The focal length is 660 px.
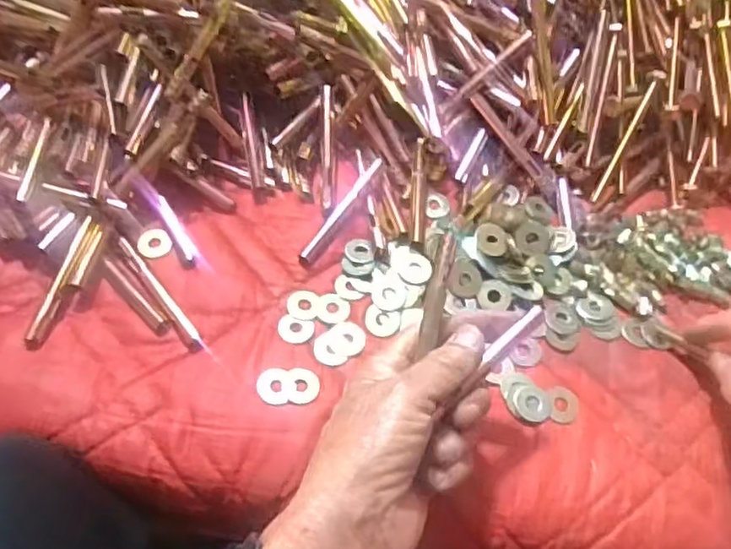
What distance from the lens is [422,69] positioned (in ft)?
1.54

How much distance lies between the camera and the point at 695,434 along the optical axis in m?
0.39

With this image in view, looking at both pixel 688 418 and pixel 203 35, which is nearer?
pixel 688 418

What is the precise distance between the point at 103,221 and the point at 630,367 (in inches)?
13.48

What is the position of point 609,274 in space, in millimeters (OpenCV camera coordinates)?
(162, 0, 439)

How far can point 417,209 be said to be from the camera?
448 mm

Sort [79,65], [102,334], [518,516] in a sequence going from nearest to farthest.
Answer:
[518,516] < [102,334] < [79,65]

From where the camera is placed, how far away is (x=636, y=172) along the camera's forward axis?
1.627 feet

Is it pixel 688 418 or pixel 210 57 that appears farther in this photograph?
pixel 210 57

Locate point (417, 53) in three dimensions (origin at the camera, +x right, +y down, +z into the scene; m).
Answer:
(0.037, -0.159, 0.476)

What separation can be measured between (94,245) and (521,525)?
0.994 ft

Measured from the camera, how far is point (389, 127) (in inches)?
18.95

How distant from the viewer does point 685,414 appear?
1.286ft

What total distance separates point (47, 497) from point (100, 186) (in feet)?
0.62

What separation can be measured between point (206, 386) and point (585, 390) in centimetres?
22.6

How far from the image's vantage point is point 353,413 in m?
0.29

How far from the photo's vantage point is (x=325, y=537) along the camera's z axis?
0.27 m

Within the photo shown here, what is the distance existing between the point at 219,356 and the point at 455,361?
0.498 feet

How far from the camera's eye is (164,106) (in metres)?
0.43

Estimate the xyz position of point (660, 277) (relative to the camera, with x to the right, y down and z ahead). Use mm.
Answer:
(197, 2, 441)

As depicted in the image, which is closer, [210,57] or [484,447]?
[484,447]

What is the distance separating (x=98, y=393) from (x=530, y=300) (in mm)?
267

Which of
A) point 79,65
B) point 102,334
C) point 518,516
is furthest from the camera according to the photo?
point 79,65
